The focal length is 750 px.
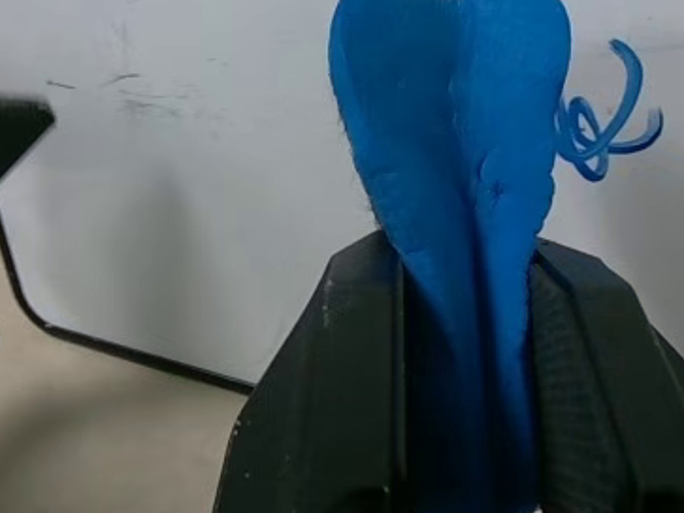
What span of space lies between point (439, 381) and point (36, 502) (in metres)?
0.16

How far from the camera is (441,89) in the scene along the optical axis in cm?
8.7

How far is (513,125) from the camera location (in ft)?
0.28

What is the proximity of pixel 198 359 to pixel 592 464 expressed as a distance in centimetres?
16.6

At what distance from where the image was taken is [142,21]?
166 millimetres

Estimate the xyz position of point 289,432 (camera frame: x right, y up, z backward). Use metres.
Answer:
(-0.004, -0.015, -0.065)

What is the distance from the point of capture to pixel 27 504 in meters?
0.20

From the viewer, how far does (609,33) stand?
12.3 cm

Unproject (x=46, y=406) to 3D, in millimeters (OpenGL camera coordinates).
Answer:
(-84, -42, -220)

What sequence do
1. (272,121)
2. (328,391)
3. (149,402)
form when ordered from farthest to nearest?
(149,402)
(272,121)
(328,391)

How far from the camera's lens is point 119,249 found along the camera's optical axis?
208mm

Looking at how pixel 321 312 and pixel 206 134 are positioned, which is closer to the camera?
pixel 321 312

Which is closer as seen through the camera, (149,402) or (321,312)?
(321,312)

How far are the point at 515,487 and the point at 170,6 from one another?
0.415 feet

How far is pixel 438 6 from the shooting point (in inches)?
3.45

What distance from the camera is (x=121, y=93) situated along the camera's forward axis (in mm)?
180

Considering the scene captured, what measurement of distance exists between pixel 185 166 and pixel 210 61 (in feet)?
0.10

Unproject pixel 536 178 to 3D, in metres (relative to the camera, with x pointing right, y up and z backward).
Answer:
(0.022, 0.009, -0.084)

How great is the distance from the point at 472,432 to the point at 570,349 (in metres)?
0.01

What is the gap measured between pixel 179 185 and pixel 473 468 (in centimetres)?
12.7

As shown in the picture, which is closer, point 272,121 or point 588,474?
point 588,474

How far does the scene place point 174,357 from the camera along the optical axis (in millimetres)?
223

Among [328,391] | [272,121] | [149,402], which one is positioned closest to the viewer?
[328,391]
